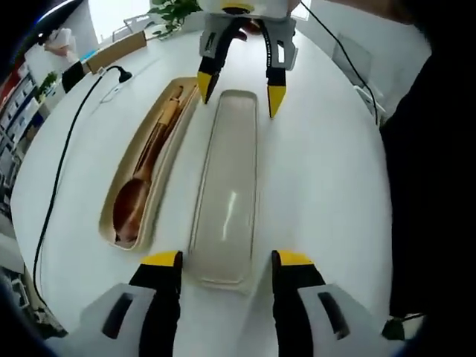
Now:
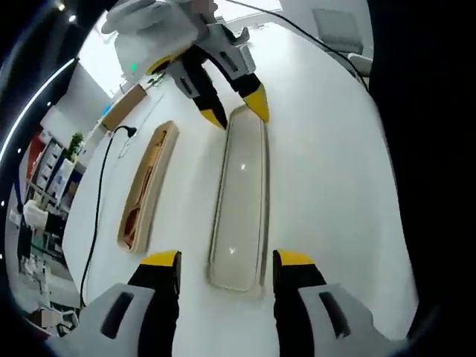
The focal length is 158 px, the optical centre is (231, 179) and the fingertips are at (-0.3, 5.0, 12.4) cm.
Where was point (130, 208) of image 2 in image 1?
[125, 175]
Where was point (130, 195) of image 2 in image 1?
[126, 156]
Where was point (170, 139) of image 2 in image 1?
[194, 99]
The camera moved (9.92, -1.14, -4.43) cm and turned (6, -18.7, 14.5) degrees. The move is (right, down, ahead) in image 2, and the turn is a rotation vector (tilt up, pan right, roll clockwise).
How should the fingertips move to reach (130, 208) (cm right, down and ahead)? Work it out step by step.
Same point in image 1: (125, 175)
Lens distortion: too large to triangulate
Estimated depth ≈ 20.5 cm
Right of the camera ≈ -15.7 cm
Down from the camera ≈ 4.6 cm
From the fingertips = (right, down, depth) − fingertips = (-15.7, 4.6, 20.5) − (-0.3, 5.0, 12.4) = (-15.4, -0.4, 8.1) cm
Between the fingers? no
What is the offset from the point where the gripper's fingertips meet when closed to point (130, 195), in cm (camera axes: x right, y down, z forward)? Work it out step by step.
Same point in image 1: (126, 156)
Lens distortion: too large to triangulate
Estimated depth ≈ 21.4 cm
Right of the camera ≈ -16.2 cm
Down from the camera ≈ 2.6 cm
From the fingertips = (right, down, depth) − fingertips = (-16.2, 2.6, 21.4) − (-0.3, 5.0, 12.4) = (-15.9, -2.4, 9.0) cm
Between the fingers? no
